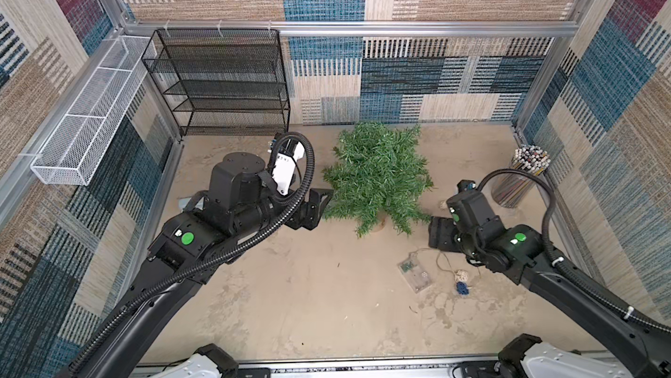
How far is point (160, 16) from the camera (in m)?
0.947
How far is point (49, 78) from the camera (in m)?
0.720
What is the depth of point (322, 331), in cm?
82.3
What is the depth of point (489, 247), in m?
0.578
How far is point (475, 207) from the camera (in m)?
0.607
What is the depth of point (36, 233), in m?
0.683
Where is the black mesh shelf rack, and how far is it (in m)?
(202, 75), 1.105 m
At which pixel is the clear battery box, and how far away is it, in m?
(411, 268), 0.909 m
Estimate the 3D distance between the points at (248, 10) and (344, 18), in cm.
25.4
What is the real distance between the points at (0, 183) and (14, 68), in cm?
20.7
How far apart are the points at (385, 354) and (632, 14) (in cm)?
92.9
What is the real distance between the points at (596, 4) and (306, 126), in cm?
88.7
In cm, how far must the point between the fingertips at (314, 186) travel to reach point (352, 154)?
12.2
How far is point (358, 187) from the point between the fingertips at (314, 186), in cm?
12.9
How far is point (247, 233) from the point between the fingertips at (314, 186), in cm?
18.3
